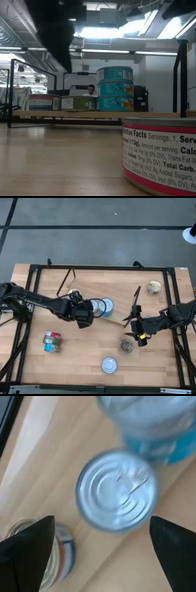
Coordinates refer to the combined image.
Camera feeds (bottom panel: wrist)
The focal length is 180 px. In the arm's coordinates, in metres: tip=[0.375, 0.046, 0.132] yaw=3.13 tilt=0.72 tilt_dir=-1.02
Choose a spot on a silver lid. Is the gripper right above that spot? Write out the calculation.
Silver lid: at (117, 489)
Spot straight below the gripper: (120, 530)
Offset right in the image ≈ 0.000 m
Offset up in the image ≈ 0.038 m
Image right, in the arm's axes = (cos(yaw), sin(yaw)) = (cos(3.13), sin(3.13)) = (-1.000, 0.012)
Image up, in the arm's axes = (-sin(yaw), cos(yaw)) = (-0.012, -1.000)
Move = offset right × image right + offset up × image up = 0.000 × (-1.000, 0.012) + 0.038 × (-0.012, -1.000) = (0.000, -0.038) m
Goal = tip + move = (0.375, 0.046) + (0.000, -0.038) = (0.375, 0.008) m
Length of the move = √(0.000² + (-0.038)²) = 0.038 m
Lined up (within 0.02 m)? 0.038 ≥ 0.02, so no
